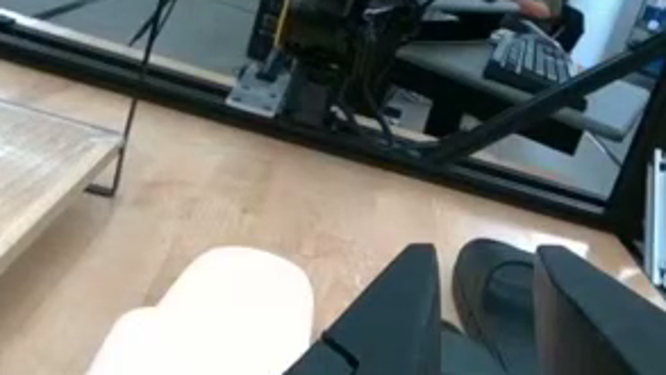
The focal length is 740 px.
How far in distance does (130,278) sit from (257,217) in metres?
0.149

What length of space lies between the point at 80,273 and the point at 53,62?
358 mm

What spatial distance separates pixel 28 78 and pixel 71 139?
0.232 metres

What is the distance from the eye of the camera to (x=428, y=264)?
0.320ft

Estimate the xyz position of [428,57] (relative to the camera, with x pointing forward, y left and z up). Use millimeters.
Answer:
(1120, -149, 200)

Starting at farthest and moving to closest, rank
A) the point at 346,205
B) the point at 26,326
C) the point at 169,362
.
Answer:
the point at 346,205
the point at 26,326
the point at 169,362

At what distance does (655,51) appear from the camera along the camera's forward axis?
0.736 meters

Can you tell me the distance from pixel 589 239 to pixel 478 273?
1.010 ft

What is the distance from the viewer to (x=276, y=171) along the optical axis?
2.287ft

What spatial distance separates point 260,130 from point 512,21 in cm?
85.0

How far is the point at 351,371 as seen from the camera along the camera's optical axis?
0.070 meters

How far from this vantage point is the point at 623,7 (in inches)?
162.31

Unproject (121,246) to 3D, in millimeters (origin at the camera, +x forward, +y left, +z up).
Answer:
(500, 135, -37)

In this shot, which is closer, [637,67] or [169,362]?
[169,362]

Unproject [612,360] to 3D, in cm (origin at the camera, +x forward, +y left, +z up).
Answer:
(7.3, -2.8, -1.7)

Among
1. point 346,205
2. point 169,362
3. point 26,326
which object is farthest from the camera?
point 346,205

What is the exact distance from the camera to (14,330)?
397mm

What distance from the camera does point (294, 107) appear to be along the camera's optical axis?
792mm

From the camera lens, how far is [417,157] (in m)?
0.793

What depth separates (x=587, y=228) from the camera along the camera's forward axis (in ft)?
2.597

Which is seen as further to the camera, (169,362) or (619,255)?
(619,255)

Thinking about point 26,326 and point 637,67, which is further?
point 637,67

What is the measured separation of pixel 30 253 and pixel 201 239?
113mm
